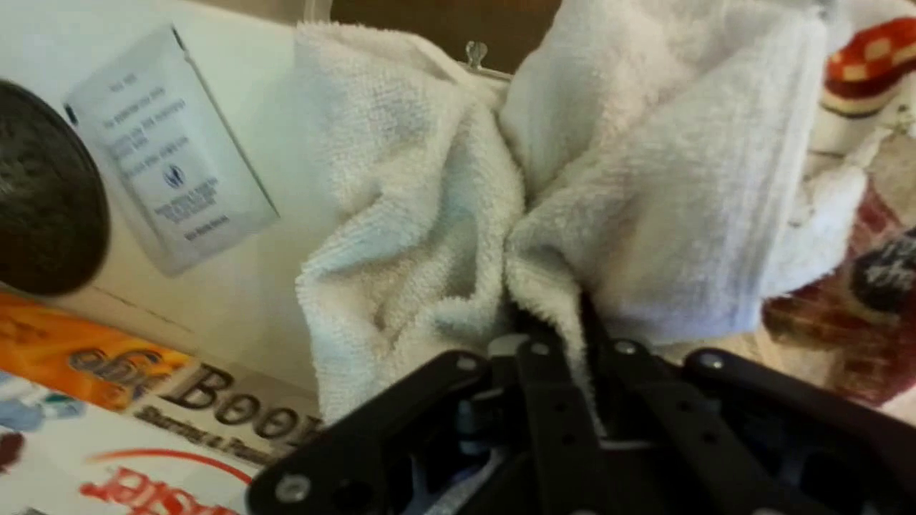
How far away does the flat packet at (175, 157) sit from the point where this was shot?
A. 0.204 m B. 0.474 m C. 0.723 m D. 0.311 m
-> A
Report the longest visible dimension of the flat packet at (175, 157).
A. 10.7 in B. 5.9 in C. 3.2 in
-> C
